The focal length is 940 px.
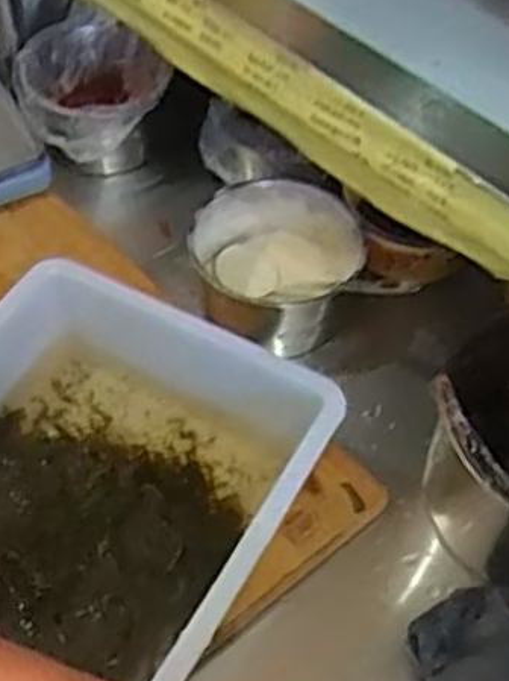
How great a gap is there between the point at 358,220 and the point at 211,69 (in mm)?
207

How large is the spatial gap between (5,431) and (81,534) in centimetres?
12.4

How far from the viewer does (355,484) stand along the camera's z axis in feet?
2.505

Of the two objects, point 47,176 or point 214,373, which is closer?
point 214,373

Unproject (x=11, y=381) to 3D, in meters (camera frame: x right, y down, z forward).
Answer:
(-0.196, 0.033, 0.742)

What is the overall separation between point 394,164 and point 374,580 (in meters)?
0.320

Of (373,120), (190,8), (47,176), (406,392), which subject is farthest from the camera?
(47,176)

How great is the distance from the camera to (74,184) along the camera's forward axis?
1.022 meters

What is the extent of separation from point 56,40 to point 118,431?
506 mm

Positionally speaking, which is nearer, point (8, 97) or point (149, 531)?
point (149, 531)

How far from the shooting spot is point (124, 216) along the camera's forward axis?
3.453 feet

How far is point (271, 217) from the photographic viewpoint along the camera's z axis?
915mm

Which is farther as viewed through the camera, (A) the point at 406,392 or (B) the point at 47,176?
(B) the point at 47,176

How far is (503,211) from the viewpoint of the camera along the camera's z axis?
598mm

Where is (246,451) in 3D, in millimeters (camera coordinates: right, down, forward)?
(-7, 89, 755)

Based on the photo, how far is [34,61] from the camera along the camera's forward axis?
104.7 centimetres

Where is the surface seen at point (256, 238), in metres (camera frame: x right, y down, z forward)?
(0.001, -0.100, 0.933)

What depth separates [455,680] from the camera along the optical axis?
0.629 m

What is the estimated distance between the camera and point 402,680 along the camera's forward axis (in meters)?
0.685

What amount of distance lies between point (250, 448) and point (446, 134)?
0.296 m

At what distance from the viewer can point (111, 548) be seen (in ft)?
2.187

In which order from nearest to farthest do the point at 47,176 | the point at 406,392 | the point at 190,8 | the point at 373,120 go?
the point at 373,120 → the point at 190,8 → the point at 406,392 → the point at 47,176

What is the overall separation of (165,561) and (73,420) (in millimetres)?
152
